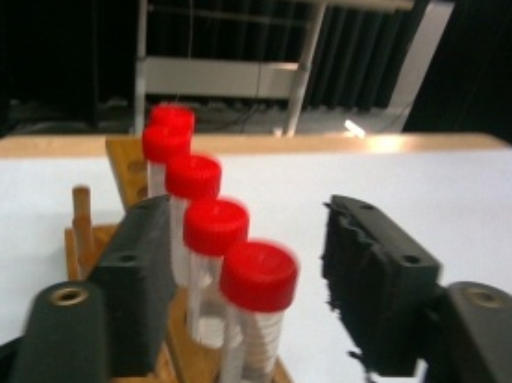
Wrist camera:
How far does the camera sit from the red cap at pixel (259, 265)?
a. 9 cm
b. 38 cm
c. 18 cm
a. 9 cm
Would the red cap at pixel (259, 265) make it through a 4 cm-wide passage?
a. No
b. Yes
b. Yes
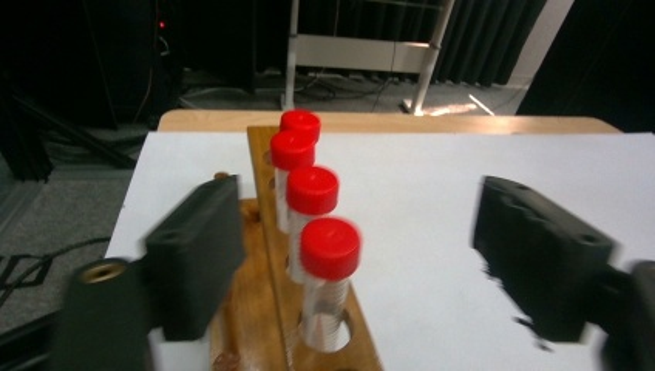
How far does the camera sit from the red cap at pixel (331, 241)?
a. 4 cm
b. 7 cm
c. 11 cm
c. 11 cm
